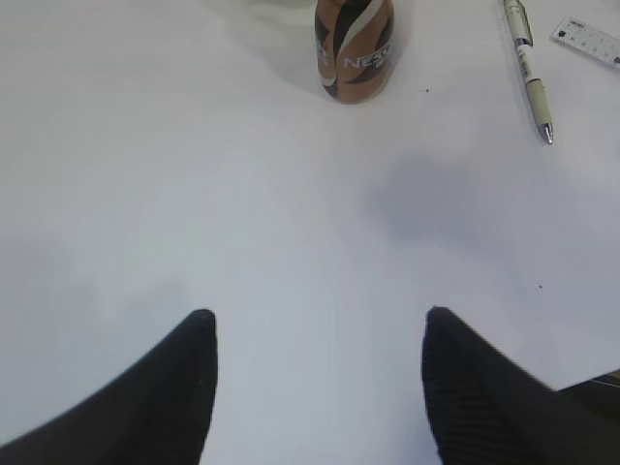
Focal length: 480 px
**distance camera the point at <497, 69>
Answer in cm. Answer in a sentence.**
Relative to the camera, the point at <497, 69> sits at a depth of 40.3 cm.

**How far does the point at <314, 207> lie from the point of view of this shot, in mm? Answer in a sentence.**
The distance from the camera to the point at <314, 207> is 382 mm.

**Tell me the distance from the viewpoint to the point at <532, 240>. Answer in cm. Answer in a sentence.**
Along the camera's viewing axis, the point at <532, 240> is 36.5 cm out.

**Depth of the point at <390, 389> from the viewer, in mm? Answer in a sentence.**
The point at <390, 389> sits 344 mm from the camera.

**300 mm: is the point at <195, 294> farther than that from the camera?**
Yes.

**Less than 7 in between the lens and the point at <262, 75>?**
No.

